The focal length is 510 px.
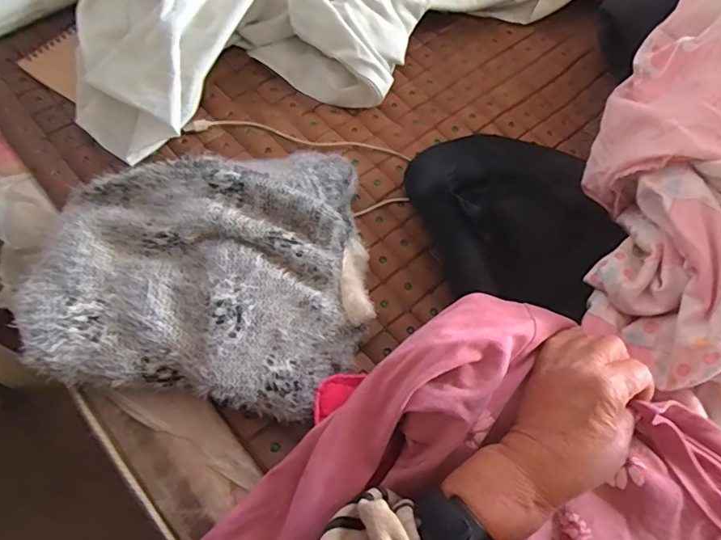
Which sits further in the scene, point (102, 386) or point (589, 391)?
point (102, 386)

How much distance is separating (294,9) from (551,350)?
19.17 inches

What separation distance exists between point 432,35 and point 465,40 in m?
0.046

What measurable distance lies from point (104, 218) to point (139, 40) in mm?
228

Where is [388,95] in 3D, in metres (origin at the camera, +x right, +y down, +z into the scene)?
(0.035, -0.210, 0.613)

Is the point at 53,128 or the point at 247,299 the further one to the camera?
the point at 53,128

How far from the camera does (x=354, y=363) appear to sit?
45.6cm

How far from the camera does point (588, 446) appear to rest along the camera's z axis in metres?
0.318

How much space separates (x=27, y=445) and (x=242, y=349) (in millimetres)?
1006

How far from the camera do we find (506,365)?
0.372 m

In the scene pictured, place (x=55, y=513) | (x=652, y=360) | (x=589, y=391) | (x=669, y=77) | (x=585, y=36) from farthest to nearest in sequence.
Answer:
(x=55, y=513), (x=585, y=36), (x=669, y=77), (x=652, y=360), (x=589, y=391)

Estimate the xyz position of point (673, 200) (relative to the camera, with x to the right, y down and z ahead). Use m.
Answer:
(0.253, -0.056, 0.399)

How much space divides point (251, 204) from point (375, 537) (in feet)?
0.953

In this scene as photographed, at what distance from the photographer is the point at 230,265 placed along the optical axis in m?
0.439

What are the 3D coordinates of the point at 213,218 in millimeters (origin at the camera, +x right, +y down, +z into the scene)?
(-127, -44, 449)

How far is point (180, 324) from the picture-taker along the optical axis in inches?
16.89

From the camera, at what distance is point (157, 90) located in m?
0.548

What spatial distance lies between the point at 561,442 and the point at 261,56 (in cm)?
55.5

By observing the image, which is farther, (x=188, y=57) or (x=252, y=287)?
(x=188, y=57)

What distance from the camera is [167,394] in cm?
43.6

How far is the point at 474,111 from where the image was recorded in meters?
0.617

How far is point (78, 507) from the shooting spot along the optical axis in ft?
4.003

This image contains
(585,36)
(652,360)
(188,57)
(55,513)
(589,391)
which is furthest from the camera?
(55,513)
